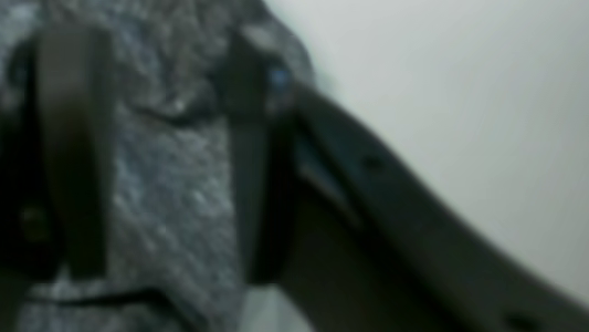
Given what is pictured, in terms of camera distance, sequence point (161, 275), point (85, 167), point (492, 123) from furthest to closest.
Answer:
point (492, 123) → point (161, 275) → point (85, 167)

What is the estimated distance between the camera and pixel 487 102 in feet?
0.670

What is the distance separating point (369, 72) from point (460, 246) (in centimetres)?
12.6

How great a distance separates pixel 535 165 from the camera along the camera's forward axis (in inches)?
8.21

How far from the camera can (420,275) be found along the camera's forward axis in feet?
0.217

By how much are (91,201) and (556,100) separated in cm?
17.0

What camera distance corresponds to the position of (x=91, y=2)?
0.519 feet

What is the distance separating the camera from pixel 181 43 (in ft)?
0.553

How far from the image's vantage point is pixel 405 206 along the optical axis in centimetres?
7.6

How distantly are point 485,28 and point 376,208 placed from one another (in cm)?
14.8

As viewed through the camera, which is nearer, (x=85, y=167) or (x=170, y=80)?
(x=85, y=167)

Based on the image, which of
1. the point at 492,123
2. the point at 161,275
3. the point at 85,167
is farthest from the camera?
the point at 492,123

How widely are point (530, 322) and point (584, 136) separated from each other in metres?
0.169

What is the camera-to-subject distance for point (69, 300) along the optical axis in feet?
0.510

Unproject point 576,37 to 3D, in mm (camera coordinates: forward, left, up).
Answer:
(216, -89, 42)

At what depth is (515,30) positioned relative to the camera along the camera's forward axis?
0.683 feet

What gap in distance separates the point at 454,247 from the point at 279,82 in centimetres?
3.4

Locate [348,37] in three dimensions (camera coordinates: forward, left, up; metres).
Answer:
(0.189, -0.015, 0.039)

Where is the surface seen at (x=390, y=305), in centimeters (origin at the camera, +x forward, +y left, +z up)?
(7.1, -1.0, -1.5)

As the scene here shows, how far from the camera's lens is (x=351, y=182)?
0.079 metres

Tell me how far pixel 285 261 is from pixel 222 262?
0.072 metres
